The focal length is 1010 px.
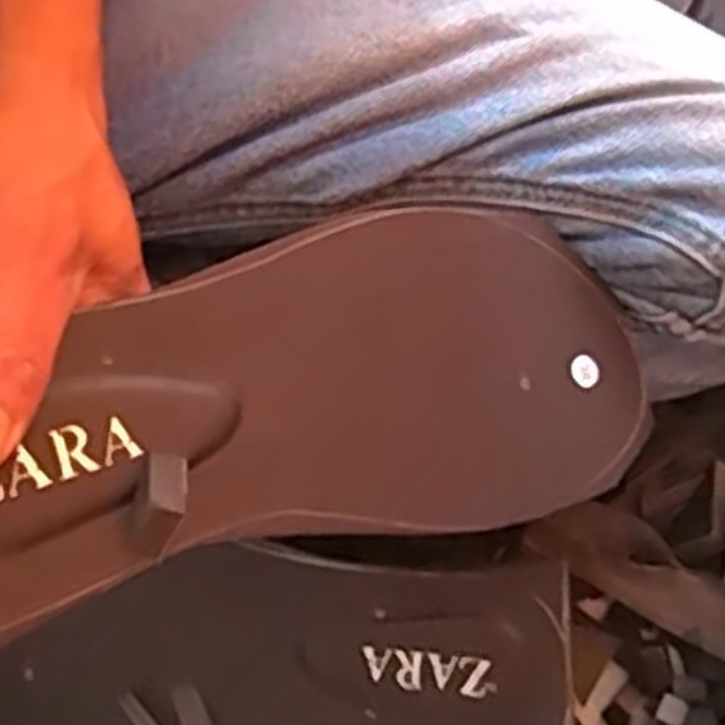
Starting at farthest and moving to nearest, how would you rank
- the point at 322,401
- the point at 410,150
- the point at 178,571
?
the point at 178,571 → the point at 410,150 → the point at 322,401

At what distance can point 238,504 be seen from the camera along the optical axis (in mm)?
283

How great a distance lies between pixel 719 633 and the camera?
0.400m

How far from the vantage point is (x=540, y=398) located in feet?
1.096

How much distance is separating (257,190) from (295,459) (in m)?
0.114

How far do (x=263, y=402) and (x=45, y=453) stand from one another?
0.061 m

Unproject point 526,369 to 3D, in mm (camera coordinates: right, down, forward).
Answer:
(54, 2, 333)

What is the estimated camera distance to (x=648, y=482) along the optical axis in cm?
41.7

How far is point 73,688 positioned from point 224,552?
0.248 feet

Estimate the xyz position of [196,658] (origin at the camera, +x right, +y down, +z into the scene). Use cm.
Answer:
(-6.0, 10.7, 38.8)

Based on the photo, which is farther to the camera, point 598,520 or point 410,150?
point 598,520

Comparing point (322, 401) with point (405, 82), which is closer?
point (322, 401)

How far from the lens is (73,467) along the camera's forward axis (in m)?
0.263

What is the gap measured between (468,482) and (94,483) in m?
0.113

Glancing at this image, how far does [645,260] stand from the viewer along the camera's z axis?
34.1 cm

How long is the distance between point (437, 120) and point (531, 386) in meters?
0.098

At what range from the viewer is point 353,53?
0.356m

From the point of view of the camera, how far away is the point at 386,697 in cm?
37.6

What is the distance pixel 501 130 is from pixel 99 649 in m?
0.240

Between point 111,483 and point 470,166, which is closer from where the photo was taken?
point 111,483

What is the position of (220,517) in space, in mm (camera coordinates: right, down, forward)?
(-38, 41, 280)

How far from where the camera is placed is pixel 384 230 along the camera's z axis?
31.9 centimetres

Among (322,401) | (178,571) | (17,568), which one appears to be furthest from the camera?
(178,571)
